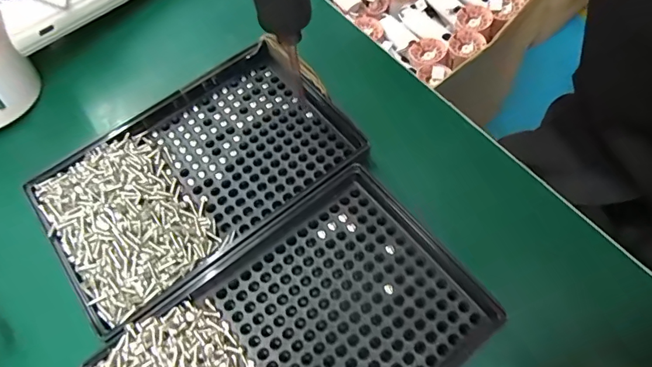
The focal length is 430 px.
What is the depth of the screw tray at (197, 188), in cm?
19.9
